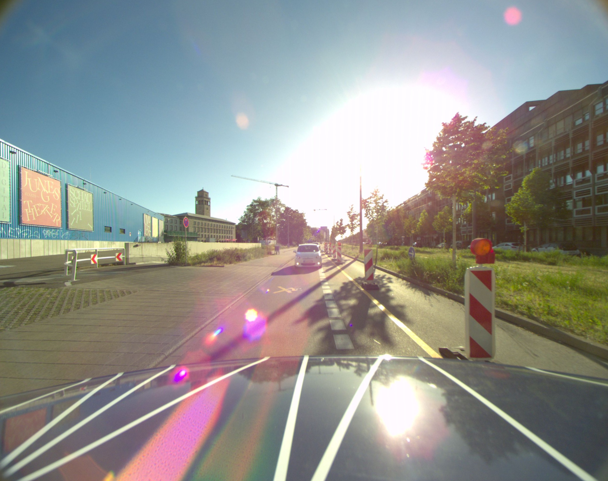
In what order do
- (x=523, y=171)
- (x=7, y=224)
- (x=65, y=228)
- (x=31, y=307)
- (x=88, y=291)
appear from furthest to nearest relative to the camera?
(x=523, y=171), (x=65, y=228), (x=7, y=224), (x=88, y=291), (x=31, y=307)

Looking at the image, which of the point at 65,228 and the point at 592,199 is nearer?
the point at 65,228

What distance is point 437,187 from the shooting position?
7.81 m

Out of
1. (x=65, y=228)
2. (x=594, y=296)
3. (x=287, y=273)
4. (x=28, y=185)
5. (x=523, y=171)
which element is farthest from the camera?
(x=523, y=171)

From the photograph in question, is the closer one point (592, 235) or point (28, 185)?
point (28, 185)

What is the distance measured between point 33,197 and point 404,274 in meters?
27.3

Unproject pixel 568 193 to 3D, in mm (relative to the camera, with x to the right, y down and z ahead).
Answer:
(37114, -6532, 30715)

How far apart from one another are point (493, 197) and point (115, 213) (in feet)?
215

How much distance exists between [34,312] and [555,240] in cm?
5329

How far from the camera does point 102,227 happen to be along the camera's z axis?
91.8 feet

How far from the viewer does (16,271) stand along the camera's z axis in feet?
38.1

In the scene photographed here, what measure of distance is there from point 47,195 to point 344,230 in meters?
35.9

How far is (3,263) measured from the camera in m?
14.3

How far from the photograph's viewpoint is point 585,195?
28.6 meters

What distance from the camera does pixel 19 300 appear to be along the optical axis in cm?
578

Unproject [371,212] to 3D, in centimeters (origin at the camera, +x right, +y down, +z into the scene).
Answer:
(551, -228, 1801)

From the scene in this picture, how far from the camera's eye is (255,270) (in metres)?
12.7

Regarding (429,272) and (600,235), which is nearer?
(429,272)

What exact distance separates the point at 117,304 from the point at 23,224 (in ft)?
64.5

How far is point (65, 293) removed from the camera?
6770 mm

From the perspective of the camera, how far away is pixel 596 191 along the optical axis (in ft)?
90.1

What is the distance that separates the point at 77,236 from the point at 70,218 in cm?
210

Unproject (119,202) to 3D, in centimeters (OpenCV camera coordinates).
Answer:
(-2655, -551, 3262)
